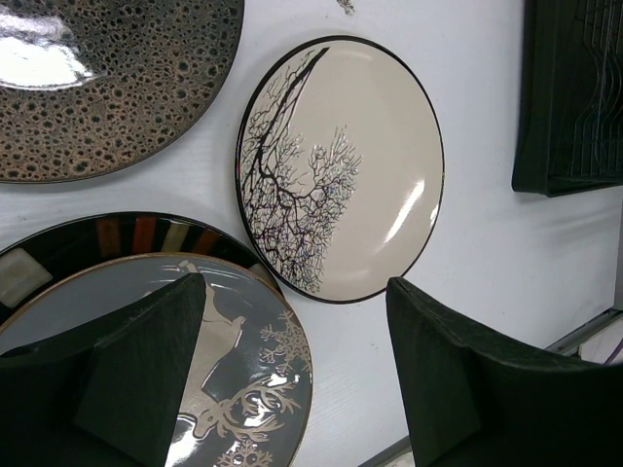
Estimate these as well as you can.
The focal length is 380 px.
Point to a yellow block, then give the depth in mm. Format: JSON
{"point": null, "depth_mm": null}
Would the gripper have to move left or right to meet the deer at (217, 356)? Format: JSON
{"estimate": "left"}
